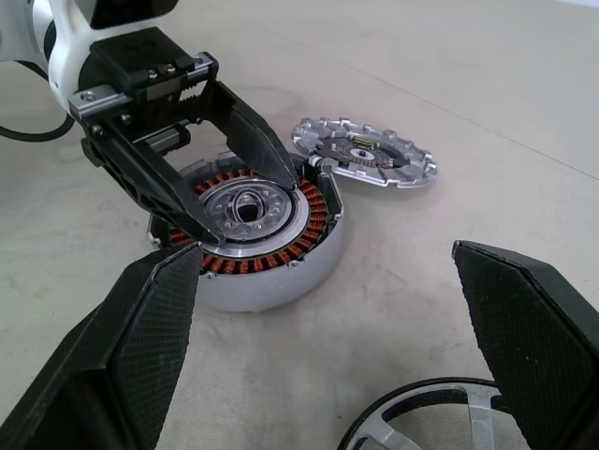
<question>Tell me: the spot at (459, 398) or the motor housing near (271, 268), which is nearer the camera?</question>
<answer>The spot at (459, 398)</answer>
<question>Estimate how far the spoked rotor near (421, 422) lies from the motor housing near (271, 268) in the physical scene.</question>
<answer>8.0 centimetres</answer>
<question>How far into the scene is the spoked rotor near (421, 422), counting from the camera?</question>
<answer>13.3 centimetres</answer>
